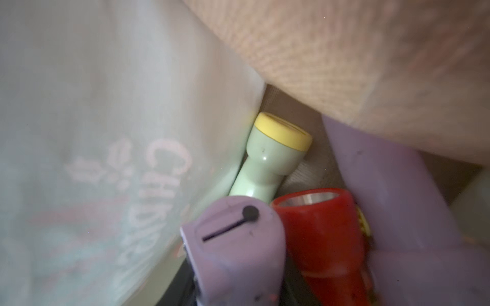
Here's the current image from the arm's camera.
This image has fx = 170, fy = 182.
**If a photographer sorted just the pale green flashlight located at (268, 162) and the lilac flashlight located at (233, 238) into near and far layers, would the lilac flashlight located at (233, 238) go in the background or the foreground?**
the foreground

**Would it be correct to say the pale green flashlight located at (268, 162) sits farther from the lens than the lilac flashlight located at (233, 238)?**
yes

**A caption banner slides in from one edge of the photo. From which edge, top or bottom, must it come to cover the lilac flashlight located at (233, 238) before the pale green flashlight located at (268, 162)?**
bottom

